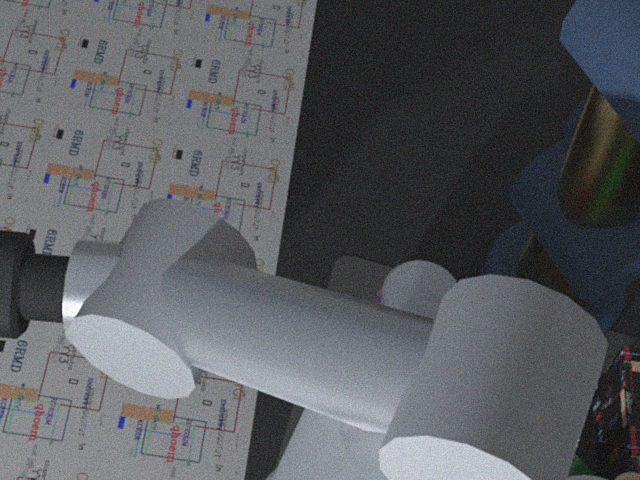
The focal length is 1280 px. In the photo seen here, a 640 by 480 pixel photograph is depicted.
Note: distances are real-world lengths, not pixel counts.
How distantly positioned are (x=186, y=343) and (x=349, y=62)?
1.634 feet

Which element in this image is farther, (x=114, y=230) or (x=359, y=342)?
(x=114, y=230)

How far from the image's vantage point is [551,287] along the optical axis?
1127mm

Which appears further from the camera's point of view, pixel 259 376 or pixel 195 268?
pixel 195 268

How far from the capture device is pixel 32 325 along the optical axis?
75.22 inches

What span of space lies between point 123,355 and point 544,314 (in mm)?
361

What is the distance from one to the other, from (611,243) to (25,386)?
3.557 ft

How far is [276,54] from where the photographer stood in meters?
2.252

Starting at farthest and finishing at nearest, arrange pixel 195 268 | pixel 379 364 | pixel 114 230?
pixel 114 230 → pixel 195 268 → pixel 379 364

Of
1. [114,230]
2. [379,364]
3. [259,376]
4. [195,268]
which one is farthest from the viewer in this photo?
[114,230]

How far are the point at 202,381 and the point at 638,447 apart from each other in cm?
96.7

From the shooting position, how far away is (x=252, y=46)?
88.76 inches

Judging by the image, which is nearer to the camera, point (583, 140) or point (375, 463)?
point (375, 463)

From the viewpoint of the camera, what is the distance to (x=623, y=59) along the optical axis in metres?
0.858

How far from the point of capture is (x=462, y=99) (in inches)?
51.90

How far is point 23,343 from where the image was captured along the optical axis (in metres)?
1.893

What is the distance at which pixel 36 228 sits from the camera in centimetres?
200.0

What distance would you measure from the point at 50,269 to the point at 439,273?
1.065ft

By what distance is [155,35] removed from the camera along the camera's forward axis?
223.8 centimetres

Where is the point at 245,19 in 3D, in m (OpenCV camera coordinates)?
(-0.133, -0.395, 2.285)

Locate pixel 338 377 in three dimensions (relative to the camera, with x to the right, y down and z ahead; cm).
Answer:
(1.2, 8.6, 80.3)

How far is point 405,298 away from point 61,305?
283 mm

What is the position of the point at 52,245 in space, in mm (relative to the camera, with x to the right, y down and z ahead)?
(-417, 9, 1987)
